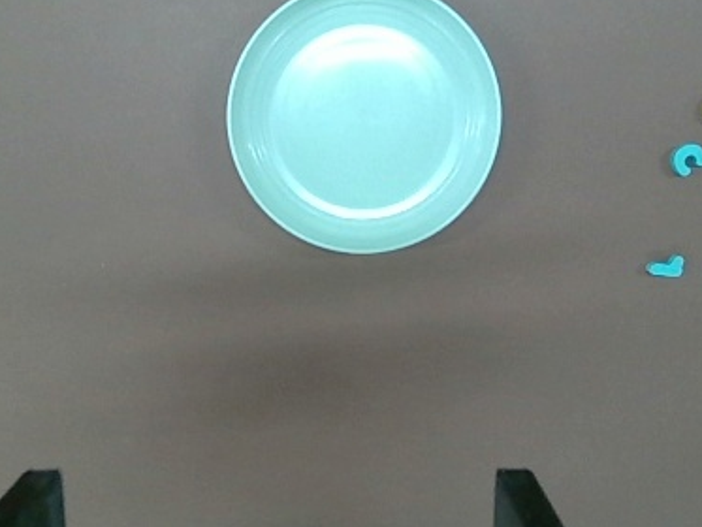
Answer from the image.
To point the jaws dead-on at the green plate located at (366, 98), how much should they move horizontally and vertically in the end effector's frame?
38 mm to the right; 111 mm up

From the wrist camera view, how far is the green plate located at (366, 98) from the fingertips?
around 407 mm

